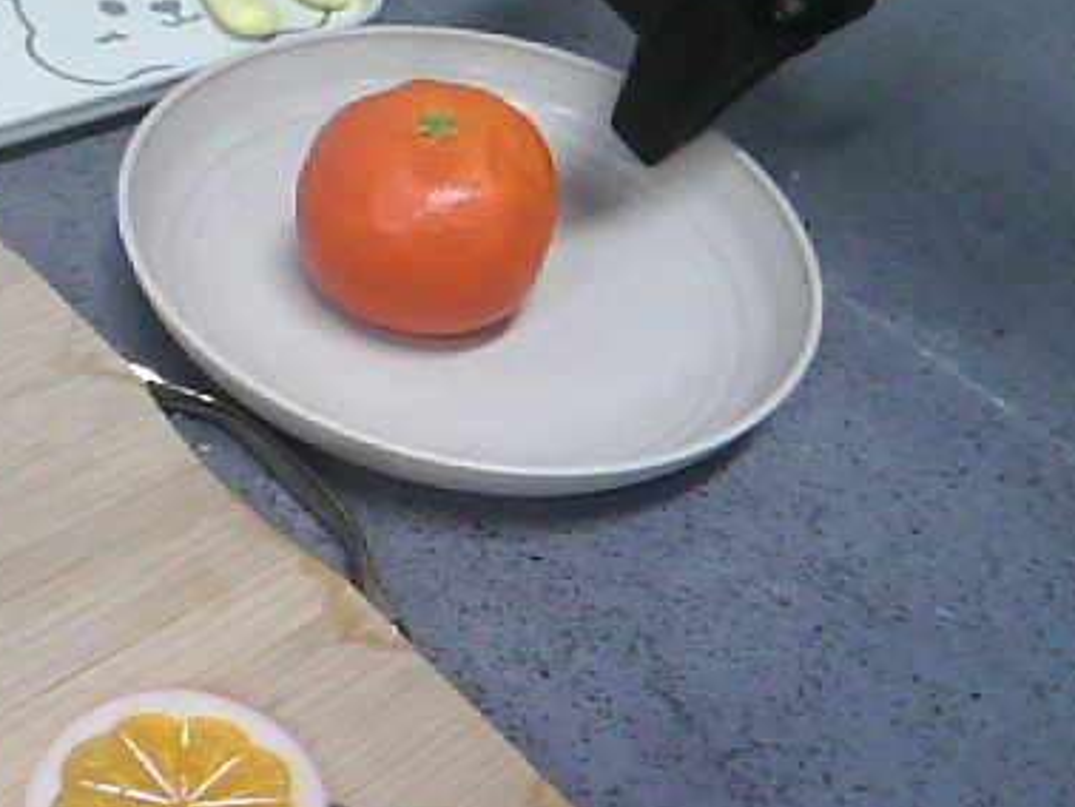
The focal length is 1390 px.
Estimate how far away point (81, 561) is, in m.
0.310
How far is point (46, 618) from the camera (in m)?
0.299
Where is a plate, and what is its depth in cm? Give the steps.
Position in the image: (666, 322)
Edges: (119, 191), (817, 330)
Span in pixels = sqrt((817 - 119)^2 + (330 - 191)^2) = 712 px
Real span ≈ 19.5 cm
Distance from the camera = focal length * real span / span in pixels = 1390 * 19.5 / 712 = 38.1 cm
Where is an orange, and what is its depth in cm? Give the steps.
Position in the image: (428, 180)
Edges: (297, 207), (558, 207)
Span in pixels = 558 - 297 = 261 px
Real span ≈ 7.4 cm
Distance from the camera = focal length * real span / span in pixels = 1390 * 7.4 / 261 = 39.4 cm
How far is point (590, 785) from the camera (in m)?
0.311
